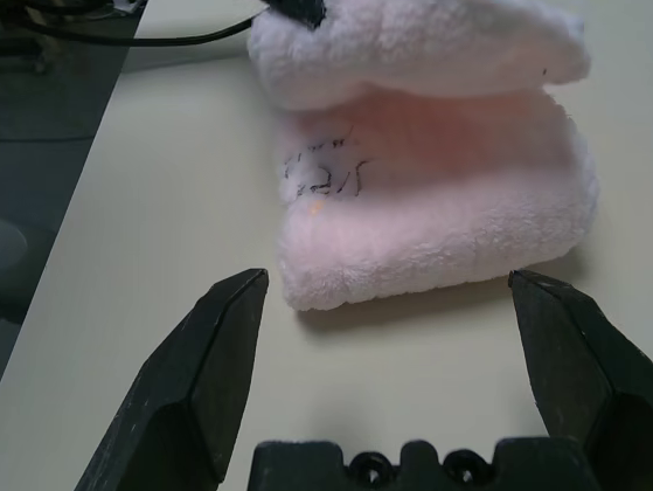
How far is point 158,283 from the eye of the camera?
19.3cm

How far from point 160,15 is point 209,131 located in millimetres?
169

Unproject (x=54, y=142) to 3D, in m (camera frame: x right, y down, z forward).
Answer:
(-0.996, -0.379, 1.686)

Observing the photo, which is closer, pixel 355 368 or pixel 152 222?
pixel 355 368

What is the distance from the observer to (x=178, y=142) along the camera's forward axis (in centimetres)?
25.4

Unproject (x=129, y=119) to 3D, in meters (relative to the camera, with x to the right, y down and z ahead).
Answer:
(-0.116, -0.074, 0.272)

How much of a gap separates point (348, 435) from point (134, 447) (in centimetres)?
9.5

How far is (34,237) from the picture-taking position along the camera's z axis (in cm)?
21.7

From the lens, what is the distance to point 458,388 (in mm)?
157

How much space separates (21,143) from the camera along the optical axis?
66.59 inches

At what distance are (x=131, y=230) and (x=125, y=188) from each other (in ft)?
0.102

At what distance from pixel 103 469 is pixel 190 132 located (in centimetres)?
22.1

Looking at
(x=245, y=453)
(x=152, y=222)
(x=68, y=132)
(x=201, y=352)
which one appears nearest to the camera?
(x=201, y=352)

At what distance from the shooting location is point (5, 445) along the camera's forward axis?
0.154 meters

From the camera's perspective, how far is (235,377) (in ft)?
0.319

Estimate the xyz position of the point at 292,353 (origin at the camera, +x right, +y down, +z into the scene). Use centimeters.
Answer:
(-1.2, 4.0, 16.9)

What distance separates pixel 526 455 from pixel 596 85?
275mm

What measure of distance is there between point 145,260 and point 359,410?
113 mm

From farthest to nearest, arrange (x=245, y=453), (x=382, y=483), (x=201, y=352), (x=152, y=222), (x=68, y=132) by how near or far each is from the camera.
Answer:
(x=68, y=132), (x=152, y=222), (x=245, y=453), (x=201, y=352), (x=382, y=483)

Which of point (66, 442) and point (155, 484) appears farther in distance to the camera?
point (66, 442)

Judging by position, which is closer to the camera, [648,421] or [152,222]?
[648,421]

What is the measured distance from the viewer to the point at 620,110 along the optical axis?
9.82 inches

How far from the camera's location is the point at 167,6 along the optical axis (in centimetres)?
37.2
